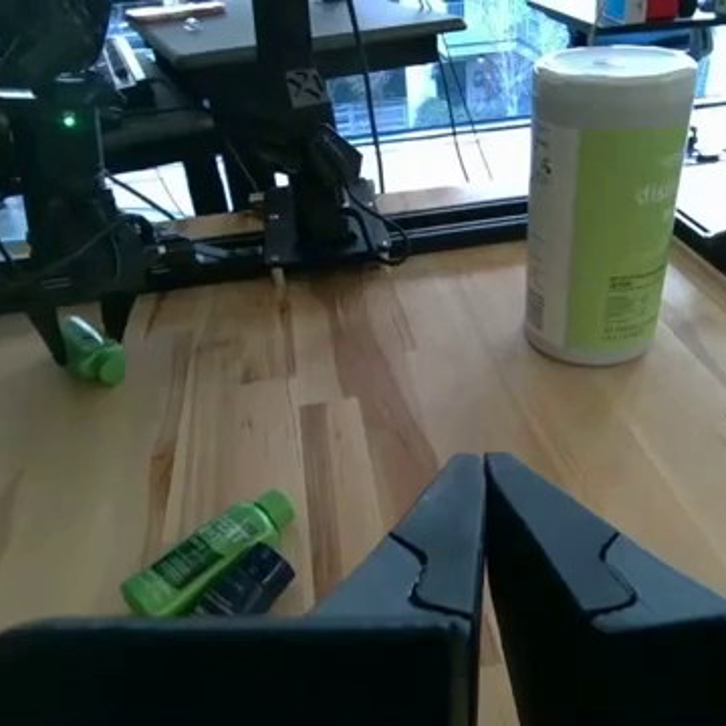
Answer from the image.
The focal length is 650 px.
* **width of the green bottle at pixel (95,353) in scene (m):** 0.05
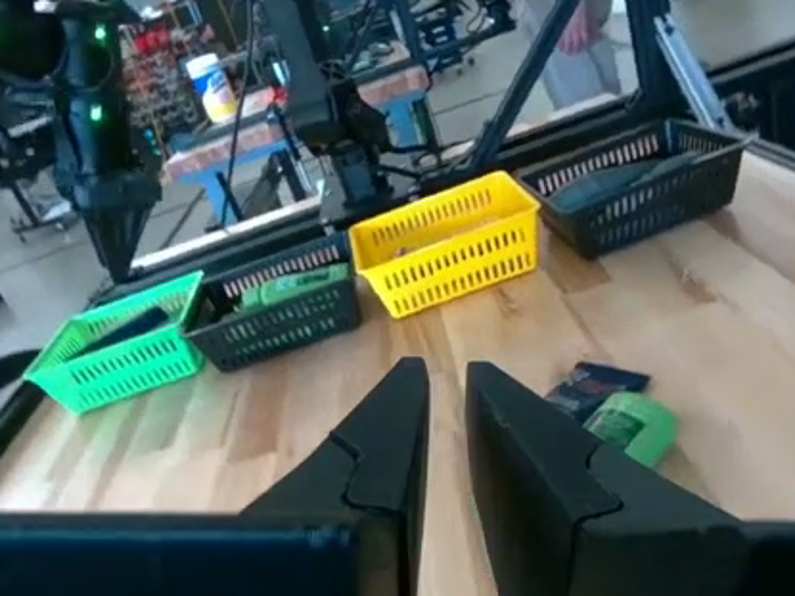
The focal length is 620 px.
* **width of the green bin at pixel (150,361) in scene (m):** 0.15
